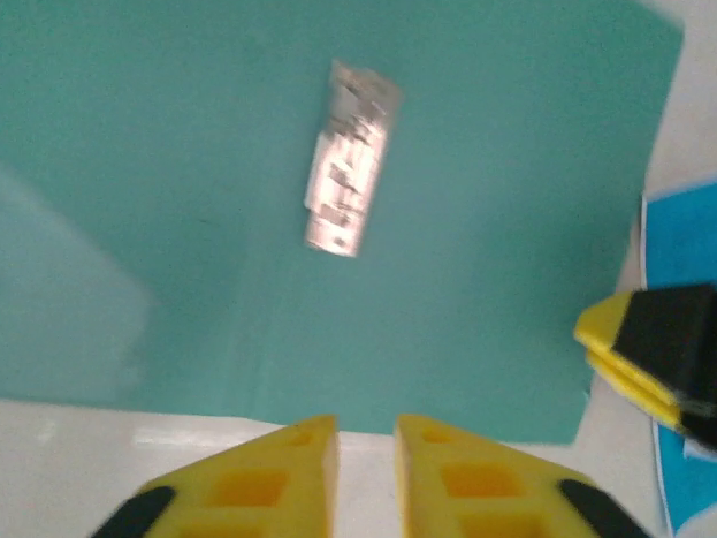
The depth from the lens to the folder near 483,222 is 28.6 cm.
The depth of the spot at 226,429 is 25.7 cm.
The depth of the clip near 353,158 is 25.2 cm.
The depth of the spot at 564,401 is 32.9 cm.
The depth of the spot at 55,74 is 20.7 cm.
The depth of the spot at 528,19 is 27.3 cm.
